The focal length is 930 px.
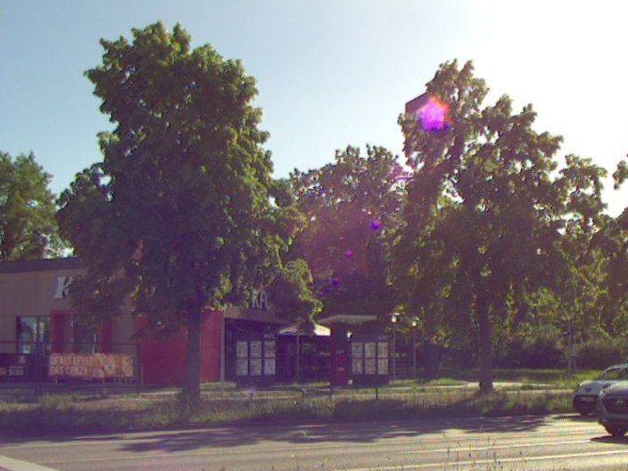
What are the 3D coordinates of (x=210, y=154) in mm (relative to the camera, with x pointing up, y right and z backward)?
(2185, -3006, -26853)

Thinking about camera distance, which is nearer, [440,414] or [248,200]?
[440,414]

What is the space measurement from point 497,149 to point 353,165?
100 feet

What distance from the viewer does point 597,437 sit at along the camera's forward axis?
16109mm

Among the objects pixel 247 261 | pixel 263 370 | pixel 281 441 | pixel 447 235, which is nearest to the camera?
pixel 281 441

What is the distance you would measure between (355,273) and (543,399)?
38737mm

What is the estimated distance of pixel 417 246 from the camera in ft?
111

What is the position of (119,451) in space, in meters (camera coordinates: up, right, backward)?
(-3.21, -3.02, -14.03)

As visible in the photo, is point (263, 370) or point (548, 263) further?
point (263, 370)

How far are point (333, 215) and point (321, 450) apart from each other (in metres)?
52.3

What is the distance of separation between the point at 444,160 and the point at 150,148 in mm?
12489

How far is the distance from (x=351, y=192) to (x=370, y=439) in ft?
160

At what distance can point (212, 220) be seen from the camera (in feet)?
88.5

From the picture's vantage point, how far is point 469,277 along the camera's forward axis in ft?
110

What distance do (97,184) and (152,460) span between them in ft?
55.1

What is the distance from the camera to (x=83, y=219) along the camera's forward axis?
26.1 metres

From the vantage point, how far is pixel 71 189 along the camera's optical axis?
27.6 meters

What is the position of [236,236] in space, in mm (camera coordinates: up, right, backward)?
(-44, -2276, -27010)

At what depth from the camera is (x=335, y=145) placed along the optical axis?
64.1 m

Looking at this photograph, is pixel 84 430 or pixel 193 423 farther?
pixel 193 423

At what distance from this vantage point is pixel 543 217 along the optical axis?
31.9 meters

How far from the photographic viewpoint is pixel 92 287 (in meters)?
25.4

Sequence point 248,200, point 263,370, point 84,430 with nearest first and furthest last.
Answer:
point 84,430
point 248,200
point 263,370
